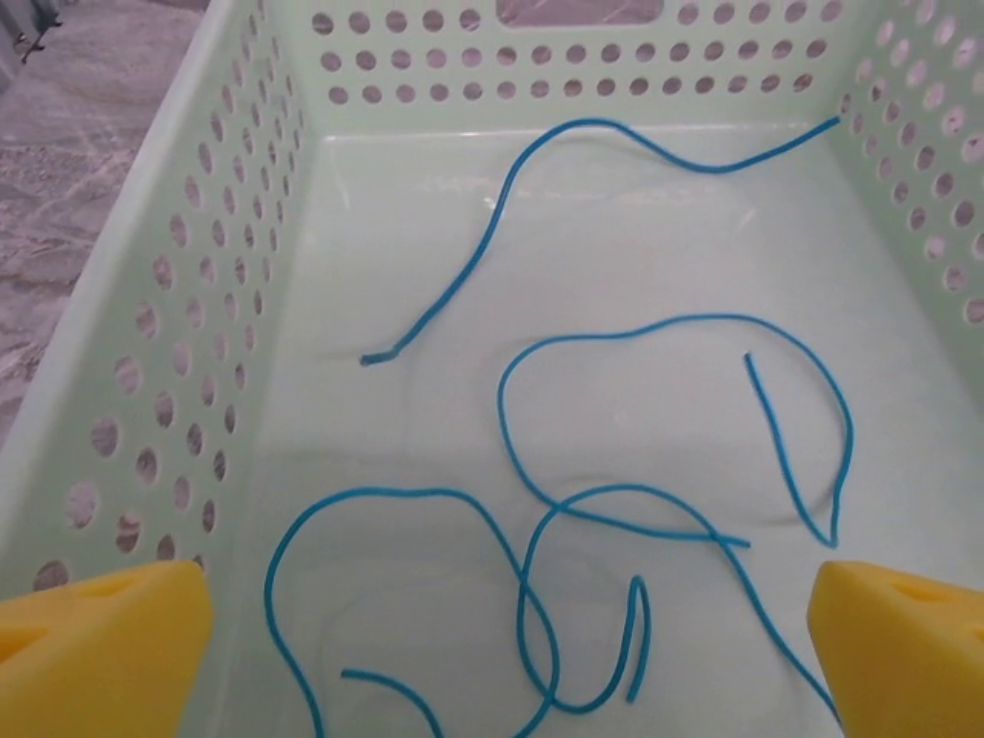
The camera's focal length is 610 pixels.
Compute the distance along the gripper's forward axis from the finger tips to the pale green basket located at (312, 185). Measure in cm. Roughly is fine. It's 20 cm.
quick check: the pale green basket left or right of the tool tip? Left, that's it.
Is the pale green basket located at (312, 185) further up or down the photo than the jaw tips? In the photo, the pale green basket located at (312, 185) appears further up.
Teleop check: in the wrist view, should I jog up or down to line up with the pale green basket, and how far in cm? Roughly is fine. It's 3 cm up.
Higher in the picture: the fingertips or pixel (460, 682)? In the picture, the fingertips appear higher than pixel (460, 682).
